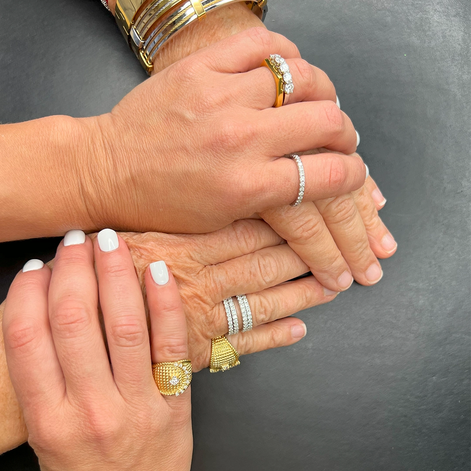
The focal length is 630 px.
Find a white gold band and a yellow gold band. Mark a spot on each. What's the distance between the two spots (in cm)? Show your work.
White gold band: pixel (300, 180), depth ≈ 24.6 cm
Yellow gold band: pixel (277, 82), depth ≈ 24.8 cm
Offset across the image ≈ 3.9 cm
Depth offset = 24.8 − 24.6 = 0.2 cm
Distance = √(offset across the image² + depth offset²) = √(3.9² + 0.2²) = 3.9 cm
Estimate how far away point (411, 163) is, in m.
0.294
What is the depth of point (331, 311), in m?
0.290
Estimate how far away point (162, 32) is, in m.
0.266
